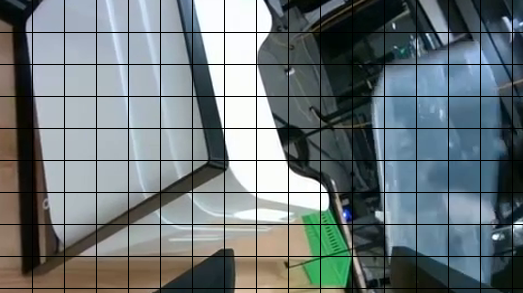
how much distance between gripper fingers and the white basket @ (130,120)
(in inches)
4.6 inches in a straight line.
